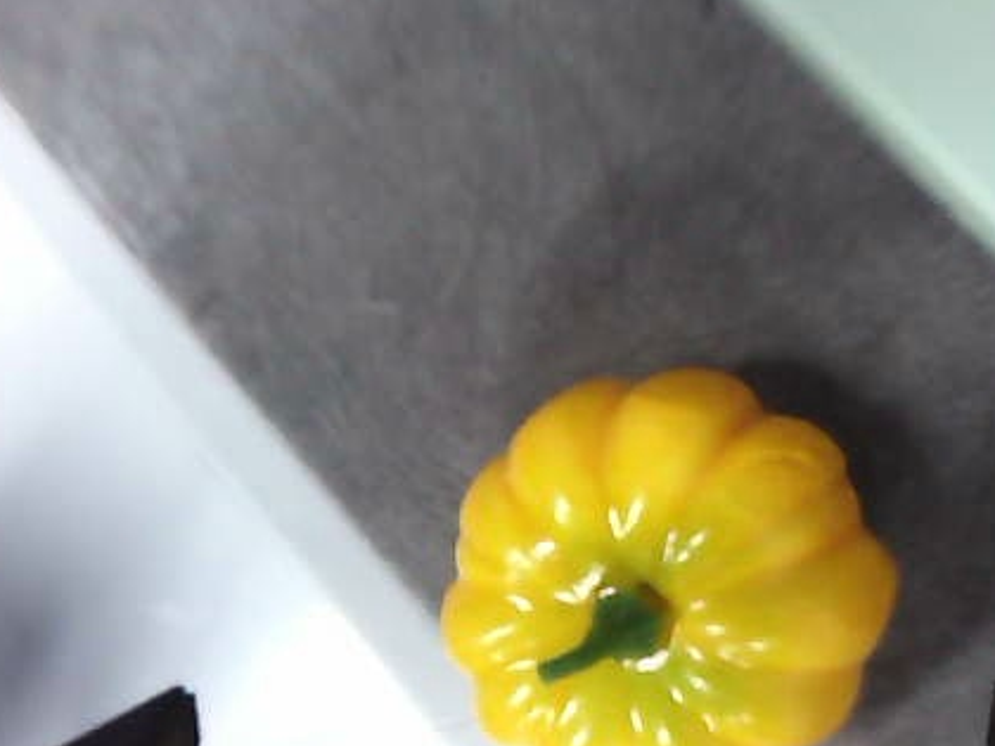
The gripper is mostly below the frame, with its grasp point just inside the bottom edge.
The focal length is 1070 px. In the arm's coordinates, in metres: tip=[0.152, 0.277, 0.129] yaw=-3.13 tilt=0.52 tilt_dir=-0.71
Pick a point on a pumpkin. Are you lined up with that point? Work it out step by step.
Pumpkin: pixel (666, 583)
Going straight down, the gripper lands at: (733, 631)
Error right in the picture ≈ -0.012 m
Error up in the picture ≈ 0.007 m
Picture right, in the arm's axes = (cos(yaw), sin(yaw)) = (cos(-3.13), sin(-3.13)) = (-1.000, -0.012)
Picture up, in the arm's axes = (-sin(yaw), cos(yaw)) = (0.012, -1.000)
Move = error right * picture right + error up * picture up = -0.012 * (-1.000, -0.012) + 0.007 * (0.012, -1.000) = (0.012, -0.007) m
Target = tip + move = (0.152, 0.277) + (0.012, -0.007) = (0.164, 0.270) m
Length of the move = sqrt(0.012^2 + (-0.007)^2) = 0.014 m
Lined up (within 0.02 m)? 0.014 < 0.02, so yes
